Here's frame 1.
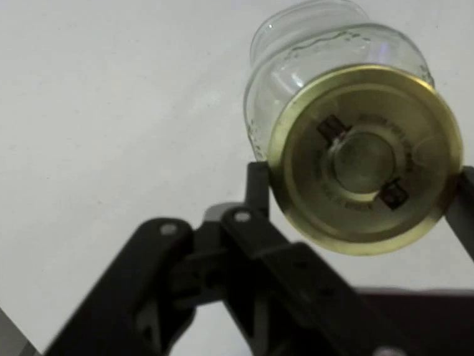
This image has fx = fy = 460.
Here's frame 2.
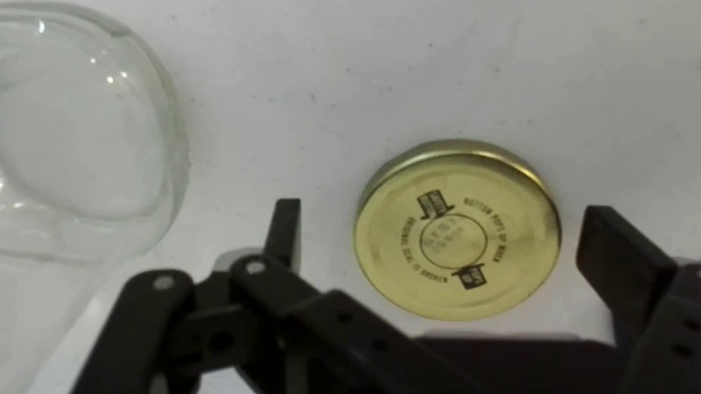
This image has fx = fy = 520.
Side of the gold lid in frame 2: right.
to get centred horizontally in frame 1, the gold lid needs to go left.
